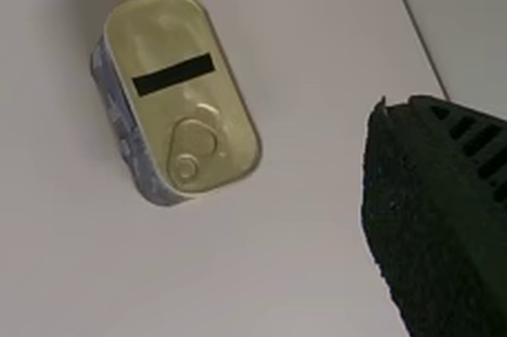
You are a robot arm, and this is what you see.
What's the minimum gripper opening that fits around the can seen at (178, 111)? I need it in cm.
My estimate is 6.4 centimetres.
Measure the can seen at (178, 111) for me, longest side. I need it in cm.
I'd say 9.8 centimetres.
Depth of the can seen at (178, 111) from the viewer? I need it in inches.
16.5 inches, roughly.
